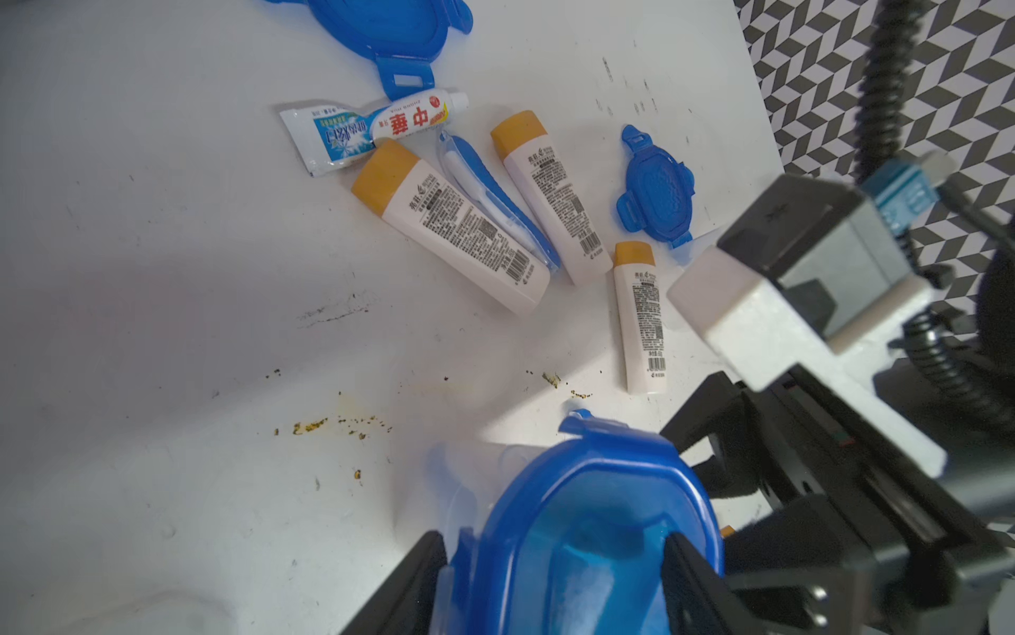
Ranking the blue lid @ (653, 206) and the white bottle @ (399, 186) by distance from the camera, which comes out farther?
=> The blue lid
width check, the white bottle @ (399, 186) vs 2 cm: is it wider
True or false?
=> True
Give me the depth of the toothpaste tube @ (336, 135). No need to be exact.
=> 20 cm
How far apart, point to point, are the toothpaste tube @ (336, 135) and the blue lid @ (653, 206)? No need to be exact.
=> 26 cm
